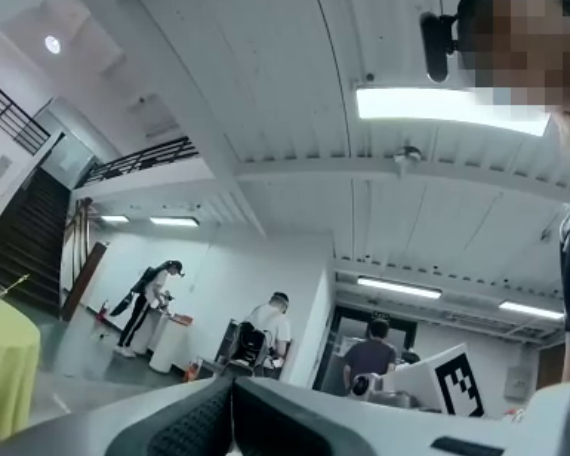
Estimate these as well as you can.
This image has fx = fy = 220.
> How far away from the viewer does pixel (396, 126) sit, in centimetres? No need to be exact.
174
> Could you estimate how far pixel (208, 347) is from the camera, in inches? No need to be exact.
102
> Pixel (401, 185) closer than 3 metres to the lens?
yes
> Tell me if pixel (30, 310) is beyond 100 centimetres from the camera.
yes
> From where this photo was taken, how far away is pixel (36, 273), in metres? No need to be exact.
1.95
